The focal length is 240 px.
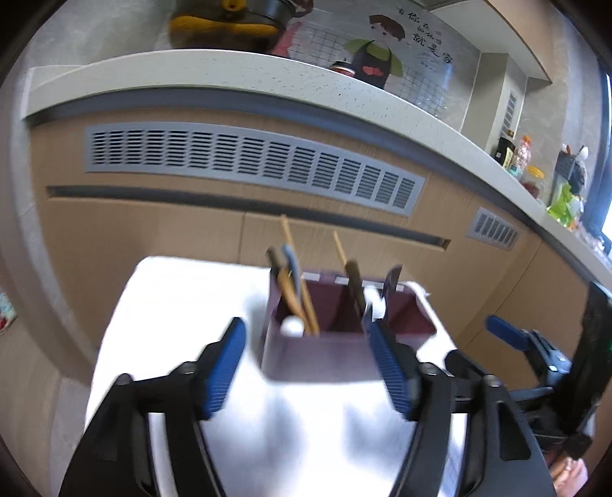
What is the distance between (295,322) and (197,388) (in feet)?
0.460

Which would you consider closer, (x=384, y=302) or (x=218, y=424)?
(x=218, y=424)

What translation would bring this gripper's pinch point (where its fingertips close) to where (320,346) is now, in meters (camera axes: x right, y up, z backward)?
(0.013, -0.044, -0.070)

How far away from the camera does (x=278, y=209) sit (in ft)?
1.224

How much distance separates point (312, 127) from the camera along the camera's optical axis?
297mm

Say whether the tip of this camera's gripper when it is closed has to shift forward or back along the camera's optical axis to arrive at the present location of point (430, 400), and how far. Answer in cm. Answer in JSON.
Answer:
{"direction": "back", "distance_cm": 7.1}

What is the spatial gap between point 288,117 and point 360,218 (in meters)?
0.207

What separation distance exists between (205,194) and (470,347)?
101.4cm

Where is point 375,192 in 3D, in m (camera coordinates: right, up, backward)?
(0.114, 0.111, -0.371)

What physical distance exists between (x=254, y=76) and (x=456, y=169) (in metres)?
0.386

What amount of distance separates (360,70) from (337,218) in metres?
0.718

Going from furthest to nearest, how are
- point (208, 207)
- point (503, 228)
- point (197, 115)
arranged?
point (503, 228) → point (208, 207) → point (197, 115)

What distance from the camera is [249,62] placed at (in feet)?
0.682

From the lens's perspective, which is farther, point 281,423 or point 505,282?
point 505,282

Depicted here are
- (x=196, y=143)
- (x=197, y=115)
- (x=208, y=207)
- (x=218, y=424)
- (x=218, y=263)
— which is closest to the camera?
(x=218, y=424)

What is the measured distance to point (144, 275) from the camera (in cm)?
30.4

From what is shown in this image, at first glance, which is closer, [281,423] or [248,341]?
[281,423]

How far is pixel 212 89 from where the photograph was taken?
237 millimetres

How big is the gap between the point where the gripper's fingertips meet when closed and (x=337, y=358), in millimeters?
112

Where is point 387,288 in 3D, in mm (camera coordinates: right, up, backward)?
(95, -36, -267)

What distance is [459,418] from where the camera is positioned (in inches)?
9.19

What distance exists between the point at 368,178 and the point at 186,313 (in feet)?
1.116

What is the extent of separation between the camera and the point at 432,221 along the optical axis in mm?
427

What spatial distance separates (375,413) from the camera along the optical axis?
0.236 m

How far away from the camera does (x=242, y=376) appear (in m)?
0.240

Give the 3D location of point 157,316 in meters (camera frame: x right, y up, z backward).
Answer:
(-0.198, -0.077, -0.260)

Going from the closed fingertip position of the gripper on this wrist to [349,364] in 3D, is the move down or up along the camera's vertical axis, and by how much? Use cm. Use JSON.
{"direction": "down", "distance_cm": 7.7}
